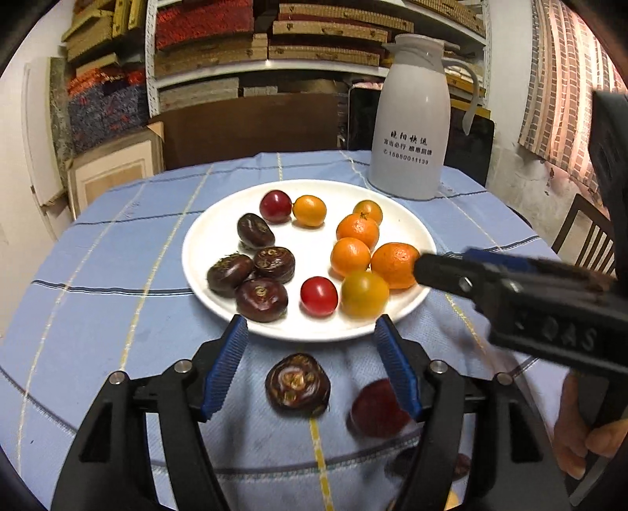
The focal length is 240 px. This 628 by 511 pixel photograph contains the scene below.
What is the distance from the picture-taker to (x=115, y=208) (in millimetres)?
361

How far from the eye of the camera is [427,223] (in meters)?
0.323

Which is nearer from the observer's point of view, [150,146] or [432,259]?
[432,259]

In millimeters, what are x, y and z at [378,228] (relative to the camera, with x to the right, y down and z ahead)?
(70, -31, 242)

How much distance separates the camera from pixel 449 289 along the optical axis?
9.8cm

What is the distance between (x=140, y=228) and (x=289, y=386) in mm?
327

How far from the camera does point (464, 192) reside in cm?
41.9

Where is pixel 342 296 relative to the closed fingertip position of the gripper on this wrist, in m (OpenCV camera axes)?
(0.024, -0.006, 0.047)

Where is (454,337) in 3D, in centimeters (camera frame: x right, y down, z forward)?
(12.7, 7.0, 17.9)

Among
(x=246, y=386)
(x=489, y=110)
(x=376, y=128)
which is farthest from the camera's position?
(x=489, y=110)

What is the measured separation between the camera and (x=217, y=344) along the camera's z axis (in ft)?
0.293

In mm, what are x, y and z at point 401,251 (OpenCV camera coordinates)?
(76, -6, 192)

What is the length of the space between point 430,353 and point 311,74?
1.228 m

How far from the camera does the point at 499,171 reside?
3.677 ft

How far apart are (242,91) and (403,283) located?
1.141 meters

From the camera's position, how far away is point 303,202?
278mm

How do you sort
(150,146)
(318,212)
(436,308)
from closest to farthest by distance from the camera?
(436,308)
(318,212)
(150,146)

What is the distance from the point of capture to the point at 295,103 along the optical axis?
0.927 m

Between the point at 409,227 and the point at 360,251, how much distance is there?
0.330 feet

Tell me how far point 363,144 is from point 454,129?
0.699 meters

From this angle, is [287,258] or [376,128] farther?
[376,128]

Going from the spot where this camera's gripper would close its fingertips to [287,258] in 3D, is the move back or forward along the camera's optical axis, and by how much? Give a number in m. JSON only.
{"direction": "forward", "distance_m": 0.085}

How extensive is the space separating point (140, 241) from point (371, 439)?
352 mm

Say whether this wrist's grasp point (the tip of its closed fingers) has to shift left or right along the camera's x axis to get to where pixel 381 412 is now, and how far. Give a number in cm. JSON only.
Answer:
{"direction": "right", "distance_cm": 4.0}

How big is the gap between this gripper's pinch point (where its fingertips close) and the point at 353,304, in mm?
52

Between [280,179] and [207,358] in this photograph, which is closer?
[207,358]

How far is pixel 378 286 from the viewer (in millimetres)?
170
